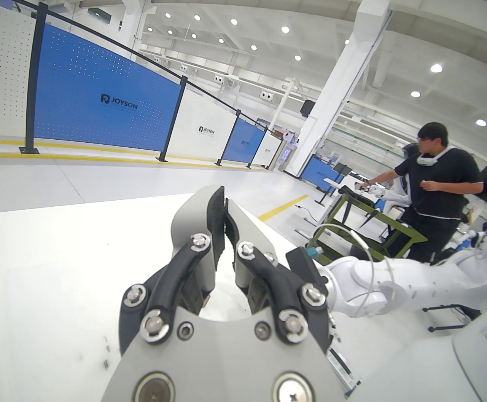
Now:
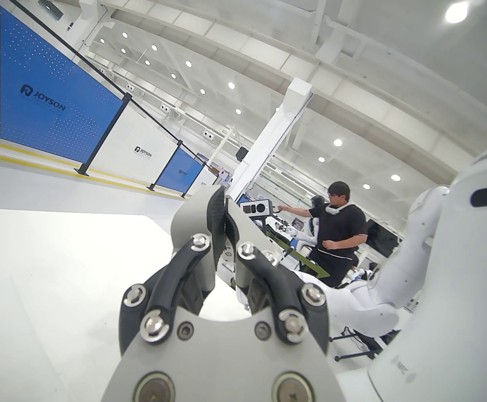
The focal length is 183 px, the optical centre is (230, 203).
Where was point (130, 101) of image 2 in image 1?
[186, 83]
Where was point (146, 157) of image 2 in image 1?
[209, 135]
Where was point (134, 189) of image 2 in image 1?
[204, 167]
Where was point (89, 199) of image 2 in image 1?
[171, 181]
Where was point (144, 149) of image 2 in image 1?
[206, 128]
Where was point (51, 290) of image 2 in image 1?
[159, 256]
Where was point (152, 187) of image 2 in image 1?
[219, 163]
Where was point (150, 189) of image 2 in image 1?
[218, 164]
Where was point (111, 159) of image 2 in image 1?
[182, 143]
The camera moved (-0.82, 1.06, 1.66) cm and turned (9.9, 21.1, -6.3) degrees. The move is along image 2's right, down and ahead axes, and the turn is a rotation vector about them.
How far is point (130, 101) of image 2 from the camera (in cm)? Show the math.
Same point in image 1: (186, 83)
Lens distortion: small
Corrected for the turn = (186, 83) rotated by (-9.9, -21.1, 6.3) degrees = (127, 102)
Disparity in x = 127 - 130 = -3 px, too small to triangulate
Depth by eye ~ 220.6 cm
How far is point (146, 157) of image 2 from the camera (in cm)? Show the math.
Same point in image 1: (209, 135)
Lens distortion: small
Corrected for the turn = (209, 135) rotated by (-9.9, -21.1, 6.3) degrees = (144, 158)
Disparity in x = 144 - 146 = -2 px, too small to triangulate
Depth by eye ~ 301.3 cm
